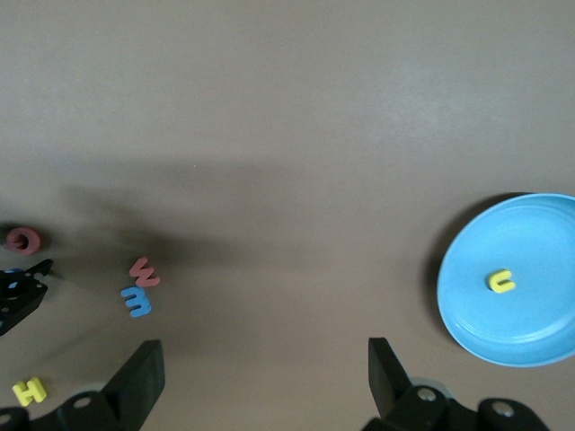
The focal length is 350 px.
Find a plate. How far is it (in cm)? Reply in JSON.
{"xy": [529, 310], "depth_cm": 39.3}
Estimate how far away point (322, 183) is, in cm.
37.7
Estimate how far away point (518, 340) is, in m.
0.398
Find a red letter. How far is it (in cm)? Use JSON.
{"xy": [143, 270], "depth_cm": 39.7}
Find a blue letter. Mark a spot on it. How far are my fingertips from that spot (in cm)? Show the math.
Where the fingertips would meet: pixel (266, 343), depth ≈ 16.4 cm
Blue letter: pixel (137, 300), depth ≈ 40.6 cm
Ahead = object depth - fingertip depth = 40.6 - 16.4 = 24.2 cm
Right of the fingertips ≈ -16.7 cm
Down from the fingertips ≈ 3.8 cm
Distance = sqrt(ahead^2 + right^2 + down^2) = sqrt(24.2^2 + (-16.7)^2 + 3.8^2) = 29.6 cm
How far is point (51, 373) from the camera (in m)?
0.442
